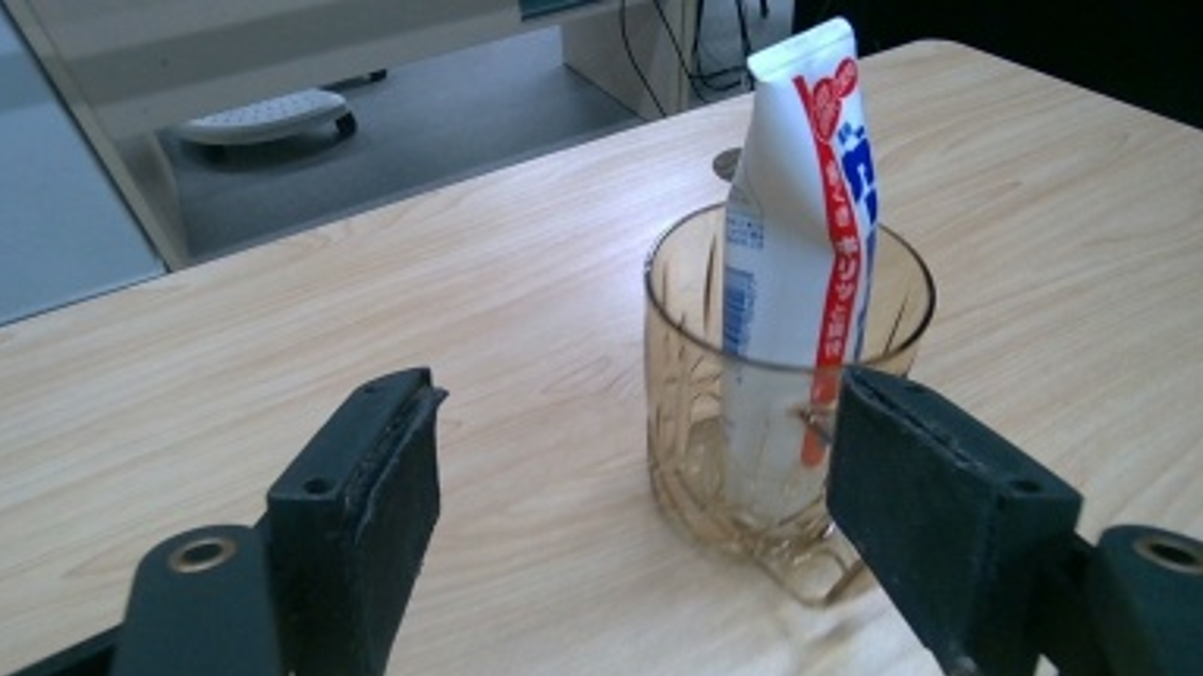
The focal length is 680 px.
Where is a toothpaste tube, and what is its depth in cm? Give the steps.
Location: (799, 209)
Endpoints: (727, 261), (872, 267)
Size in the image = √((872 − 727)² + (267 − 261)²) = 145 px
True size ≈ 3.6 cm
Depth = focal length × true size / size in the image = 680 × 3.6 / 145 = 16.9 cm
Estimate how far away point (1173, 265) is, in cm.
32.9
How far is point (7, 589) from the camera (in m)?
0.25
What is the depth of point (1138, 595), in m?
0.06
